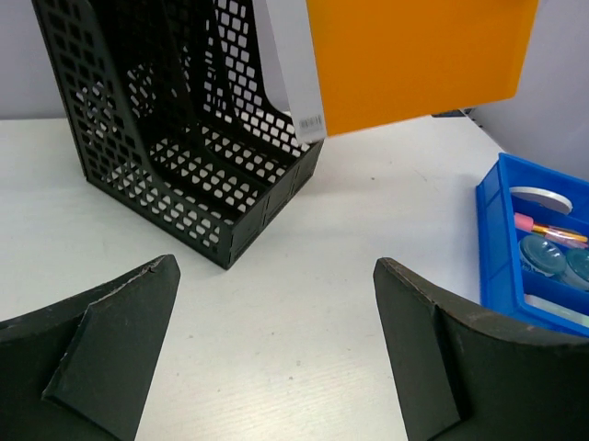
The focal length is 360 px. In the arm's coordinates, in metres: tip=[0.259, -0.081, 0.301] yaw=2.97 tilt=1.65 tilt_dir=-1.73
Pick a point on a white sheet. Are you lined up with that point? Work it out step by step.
White sheet: pixel (290, 64)
Where the gripper would land if lowered straight down: (224, 437)
Gap right in the image ≈ 0.011 m
Gap up in the image ≈ 0.268 m
Image right, in the arm's axes = (cos(yaw), sin(yaw)) = (cos(2.97), sin(2.97)) = (-0.985, 0.171)
Image up, in the arm's axes = (-sin(yaw), cos(yaw)) = (-0.171, -0.985)
Move = gap right · image right + gap up · image up = 0.011 · (-0.985, 0.171) + 0.268 · (-0.171, -0.985) = (-0.057, -0.262) m
New position = tip + move = (0.259, -0.081) + (-0.057, -0.262) = (0.202, -0.343) m
Distance to move = √((-0.057)² + (-0.262)²) = 0.268 m
Lined up (within 0.02 m)? 0.268 ≥ 0.02, so no
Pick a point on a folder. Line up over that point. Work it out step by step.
Folder: pixel (414, 55)
Where the gripper would land if lowered straight down: (224, 437)
Gap right in the image ≈ 0.133 m
Gap up in the image ≈ 0.282 m
Image right, in the arm's axes = (cos(yaw), sin(yaw)) = (cos(2.97), sin(2.97)) = (-0.985, 0.171)
Image up, in the arm's axes = (-sin(yaw), cos(yaw)) = (-0.171, -0.985)
Move = gap right · image right + gap up · image up = 0.133 · (-0.985, 0.171) + 0.282 · (-0.171, -0.985) = (-0.179, -0.255) m
New position = tip + move = (0.259, -0.081) + (-0.179, -0.255) = (0.080, -0.336) m
Distance to move = √((-0.179)² + (-0.255)²) = 0.312 m
Lined up before moving (within 0.02 m)? 0.312 ≥ 0.02, so no
